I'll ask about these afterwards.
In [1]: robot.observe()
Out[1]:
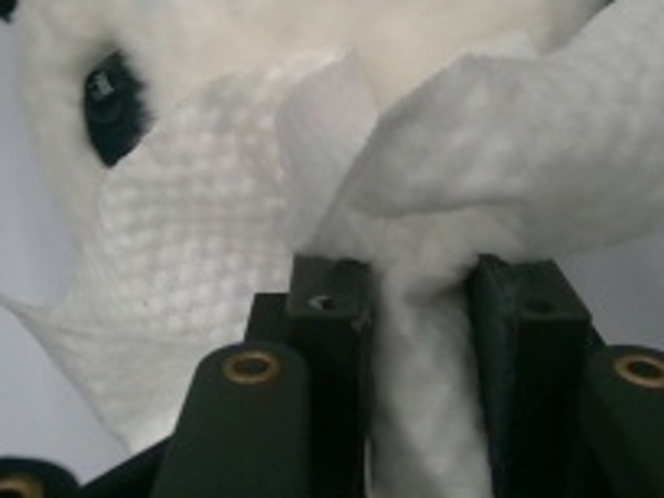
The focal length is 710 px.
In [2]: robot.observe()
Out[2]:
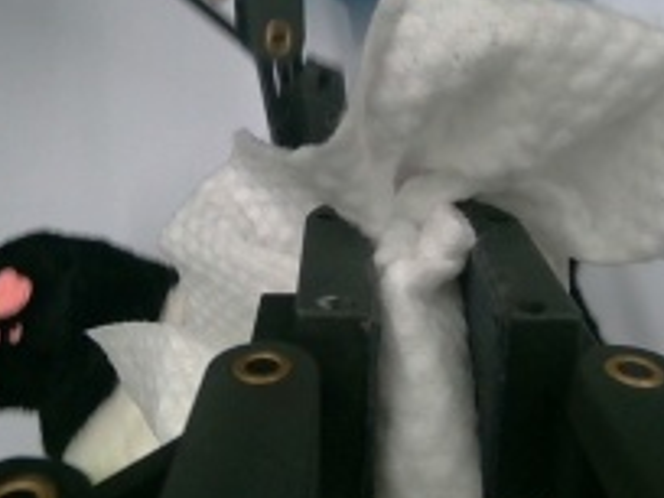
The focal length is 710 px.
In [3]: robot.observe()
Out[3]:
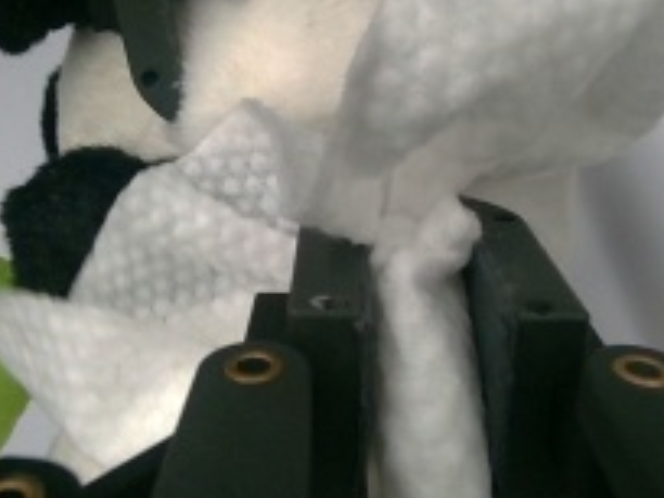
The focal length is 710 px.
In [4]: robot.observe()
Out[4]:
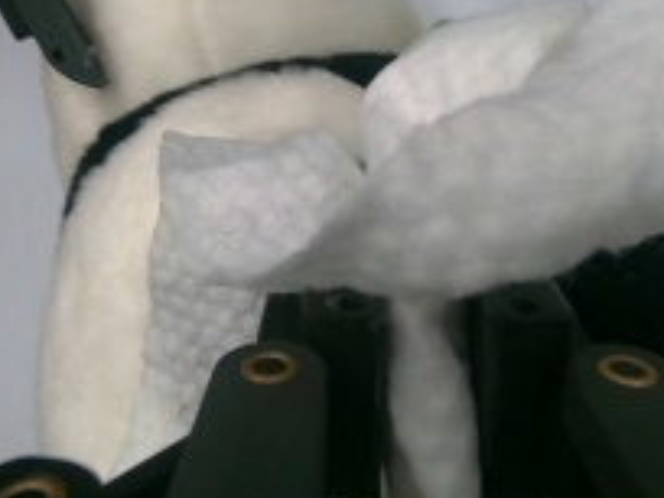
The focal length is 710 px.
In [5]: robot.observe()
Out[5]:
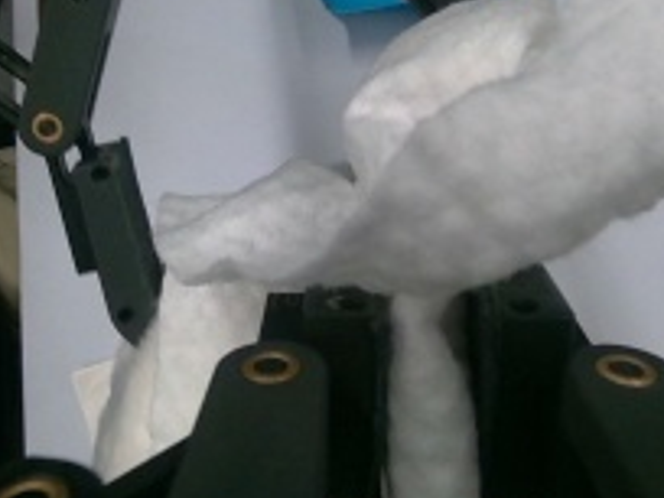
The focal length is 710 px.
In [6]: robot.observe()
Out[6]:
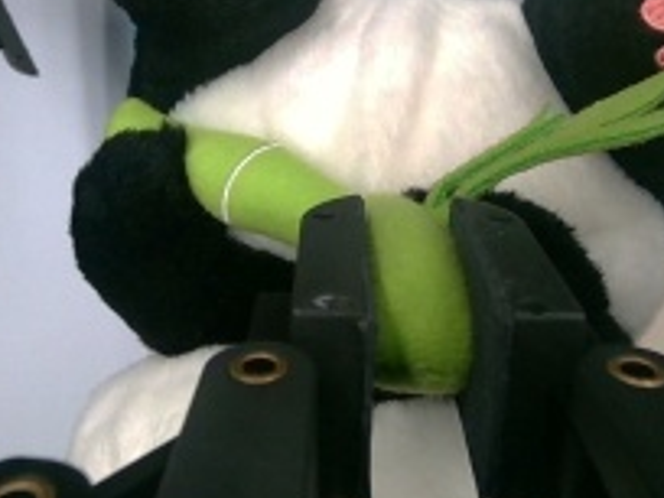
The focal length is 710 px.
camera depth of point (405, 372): 9.1cm
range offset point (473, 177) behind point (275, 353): 4.6cm
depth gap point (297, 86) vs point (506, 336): 7.1cm
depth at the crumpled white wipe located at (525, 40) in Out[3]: 7.0cm
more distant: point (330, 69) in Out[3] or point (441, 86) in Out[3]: point (330, 69) in Out[3]
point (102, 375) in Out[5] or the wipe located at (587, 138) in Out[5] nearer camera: the wipe located at (587, 138) in Out[5]
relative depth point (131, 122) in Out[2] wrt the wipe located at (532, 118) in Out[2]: 21.8cm
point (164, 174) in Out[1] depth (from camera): 9.9cm
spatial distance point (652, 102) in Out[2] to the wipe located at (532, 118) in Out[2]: 1.4cm
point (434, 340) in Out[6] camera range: 8.9cm
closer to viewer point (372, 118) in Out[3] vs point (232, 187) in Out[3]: point (372, 118) in Out[3]
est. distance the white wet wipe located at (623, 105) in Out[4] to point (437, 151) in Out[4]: 1.9cm
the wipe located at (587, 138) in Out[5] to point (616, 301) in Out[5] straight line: 29.2cm
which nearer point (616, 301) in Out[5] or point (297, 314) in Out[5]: point (297, 314) in Out[5]
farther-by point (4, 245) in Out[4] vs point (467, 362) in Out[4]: 20.5cm
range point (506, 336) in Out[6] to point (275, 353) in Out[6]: 2.4cm
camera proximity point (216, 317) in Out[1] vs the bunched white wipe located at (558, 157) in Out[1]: the bunched white wipe located at (558, 157) in Out[1]
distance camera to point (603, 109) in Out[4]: 6.9cm
